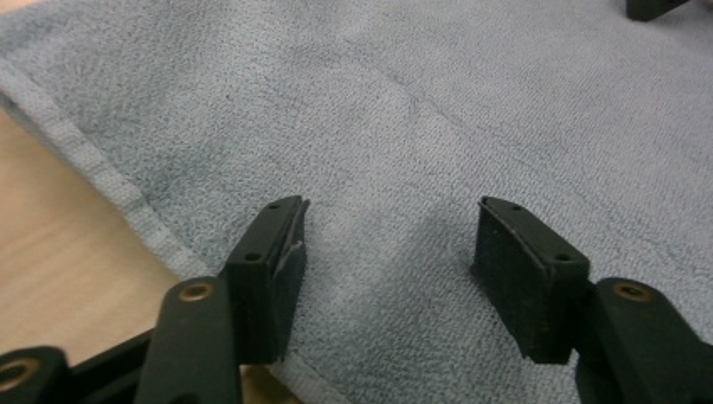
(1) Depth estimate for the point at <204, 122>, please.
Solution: Depth: 11.9 centimeters.
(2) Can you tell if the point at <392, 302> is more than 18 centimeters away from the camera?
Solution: nope
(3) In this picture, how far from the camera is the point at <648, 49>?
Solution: 21.0 centimeters from the camera.
